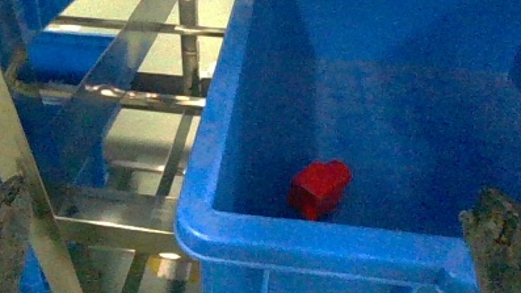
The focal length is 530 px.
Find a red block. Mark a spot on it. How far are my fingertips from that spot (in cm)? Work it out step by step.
Where the fingertips would meet: at (246, 195), depth ≈ 10.1 cm
Red block: at (319, 188), depth ≈ 45.0 cm
Ahead = object depth − fingertip depth = 45.0 − 10.1 = 34.9 cm
Right of the fingertips ≈ 9.4 cm
Down from the fingertips ≈ 7.3 cm
Total distance = √(ahead² + right² + down²) = √(34.9² + 9.4² + 7.3²) = 36.9 cm
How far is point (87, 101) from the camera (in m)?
0.595
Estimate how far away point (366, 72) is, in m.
0.676
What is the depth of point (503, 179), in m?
0.520
